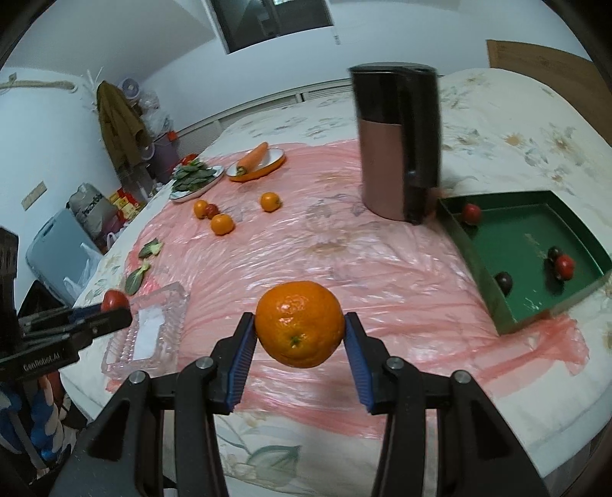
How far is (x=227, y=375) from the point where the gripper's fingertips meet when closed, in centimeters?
6.3

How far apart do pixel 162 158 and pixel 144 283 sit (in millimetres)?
2032

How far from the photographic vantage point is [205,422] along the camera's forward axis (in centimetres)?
5.0

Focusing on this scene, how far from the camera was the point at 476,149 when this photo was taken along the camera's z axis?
1.402ft

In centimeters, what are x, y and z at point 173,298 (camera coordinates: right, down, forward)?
(-19.1, 6.3, 31.6)

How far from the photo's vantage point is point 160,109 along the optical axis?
1.68 meters

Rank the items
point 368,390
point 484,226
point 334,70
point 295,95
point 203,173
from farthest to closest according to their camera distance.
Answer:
point 295,95 → point 334,70 → point 203,173 → point 484,226 → point 368,390

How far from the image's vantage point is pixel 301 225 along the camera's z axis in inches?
14.44

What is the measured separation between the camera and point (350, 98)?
1082 millimetres

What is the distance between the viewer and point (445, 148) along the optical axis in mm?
451

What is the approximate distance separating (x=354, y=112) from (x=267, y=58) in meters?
1.28

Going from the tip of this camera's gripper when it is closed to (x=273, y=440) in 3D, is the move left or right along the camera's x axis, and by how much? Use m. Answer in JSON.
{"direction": "left", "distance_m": 0.023}

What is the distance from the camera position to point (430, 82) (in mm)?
155

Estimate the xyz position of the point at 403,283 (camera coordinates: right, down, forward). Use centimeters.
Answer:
(11.3, 3.0, 23.8)

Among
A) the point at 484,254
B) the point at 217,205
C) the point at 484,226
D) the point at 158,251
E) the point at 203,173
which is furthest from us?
the point at 203,173

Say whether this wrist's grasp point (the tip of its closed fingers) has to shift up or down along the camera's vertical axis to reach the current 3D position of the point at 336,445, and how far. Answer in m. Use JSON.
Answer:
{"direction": "down", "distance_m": 0.113}

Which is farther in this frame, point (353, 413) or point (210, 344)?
point (210, 344)

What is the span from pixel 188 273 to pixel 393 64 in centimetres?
44.4

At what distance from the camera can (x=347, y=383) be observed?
177 millimetres

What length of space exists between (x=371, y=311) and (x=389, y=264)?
0.07 meters

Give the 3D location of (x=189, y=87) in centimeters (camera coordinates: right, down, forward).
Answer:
(-101.7, -156.2, 157.8)

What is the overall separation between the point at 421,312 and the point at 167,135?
98.88 inches

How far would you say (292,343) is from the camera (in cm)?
9.5

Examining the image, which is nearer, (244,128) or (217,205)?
(217,205)

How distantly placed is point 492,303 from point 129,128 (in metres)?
2.12

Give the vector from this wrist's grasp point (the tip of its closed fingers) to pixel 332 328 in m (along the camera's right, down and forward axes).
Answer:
(0.014, -0.005, -0.030)
